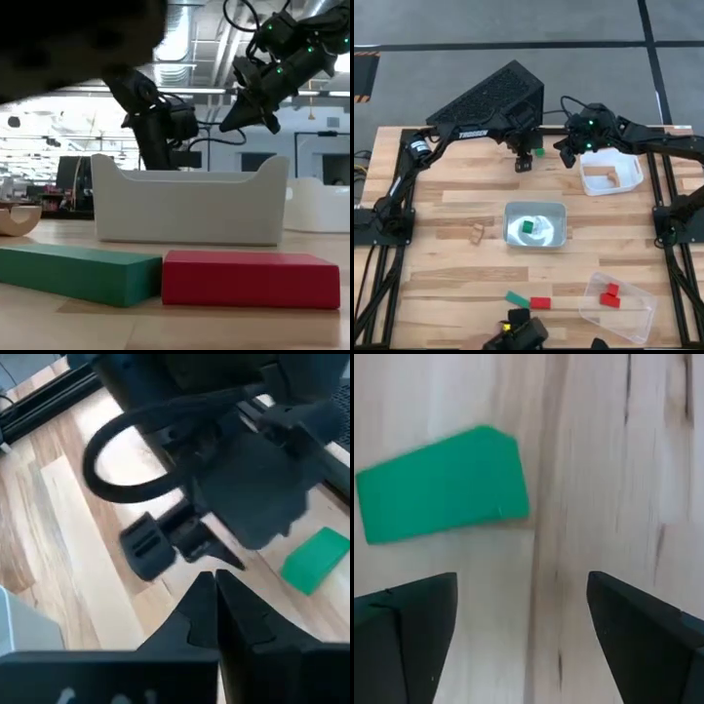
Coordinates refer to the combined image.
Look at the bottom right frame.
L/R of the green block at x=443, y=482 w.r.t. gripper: left
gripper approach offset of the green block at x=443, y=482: 1 centimetre
